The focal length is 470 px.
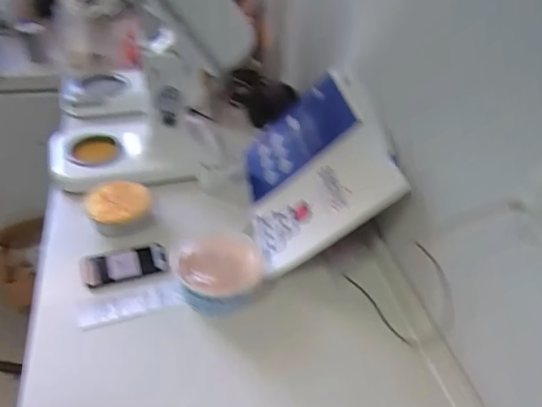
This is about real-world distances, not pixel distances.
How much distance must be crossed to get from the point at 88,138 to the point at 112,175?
6.63 inches

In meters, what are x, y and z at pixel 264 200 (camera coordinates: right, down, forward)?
(-0.015, -0.006, 1.045)

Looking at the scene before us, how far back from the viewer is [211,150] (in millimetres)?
1158

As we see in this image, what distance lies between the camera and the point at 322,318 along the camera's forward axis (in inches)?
32.83

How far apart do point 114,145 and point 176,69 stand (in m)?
0.261

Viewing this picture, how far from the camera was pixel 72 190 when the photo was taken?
103.2cm

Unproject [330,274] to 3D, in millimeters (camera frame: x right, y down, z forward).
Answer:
(110, 131, 864)

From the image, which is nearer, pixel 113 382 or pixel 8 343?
pixel 113 382

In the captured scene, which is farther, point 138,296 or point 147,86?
point 147,86

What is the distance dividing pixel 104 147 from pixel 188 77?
26.9 centimetres

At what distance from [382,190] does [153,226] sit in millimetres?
450

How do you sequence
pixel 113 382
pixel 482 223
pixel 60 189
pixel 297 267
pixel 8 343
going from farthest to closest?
pixel 8 343 > pixel 60 189 > pixel 297 267 > pixel 113 382 > pixel 482 223

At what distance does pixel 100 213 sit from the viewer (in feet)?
3.126

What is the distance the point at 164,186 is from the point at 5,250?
0.944 m

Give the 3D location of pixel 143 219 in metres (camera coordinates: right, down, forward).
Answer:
(-0.254, 0.032, 0.931)

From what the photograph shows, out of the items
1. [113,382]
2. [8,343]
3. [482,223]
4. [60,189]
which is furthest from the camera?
[8,343]

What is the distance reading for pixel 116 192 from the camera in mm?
970

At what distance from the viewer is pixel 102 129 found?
114.4 cm

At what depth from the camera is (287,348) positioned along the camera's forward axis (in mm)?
824

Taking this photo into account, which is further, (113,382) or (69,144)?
(69,144)

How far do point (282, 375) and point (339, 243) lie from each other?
255 mm

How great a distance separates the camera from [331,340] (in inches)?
32.63

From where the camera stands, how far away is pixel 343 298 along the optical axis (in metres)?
0.845
